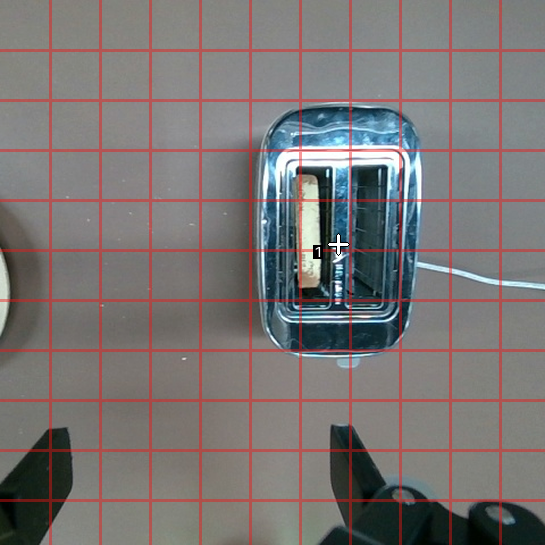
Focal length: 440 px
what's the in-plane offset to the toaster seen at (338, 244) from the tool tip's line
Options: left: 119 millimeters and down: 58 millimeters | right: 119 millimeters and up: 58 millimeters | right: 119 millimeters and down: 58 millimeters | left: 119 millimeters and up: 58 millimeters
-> right: 119 millimeters and up: 58 millimeters
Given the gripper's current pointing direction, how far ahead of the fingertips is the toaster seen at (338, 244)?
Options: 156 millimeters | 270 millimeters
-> 270 millimeters
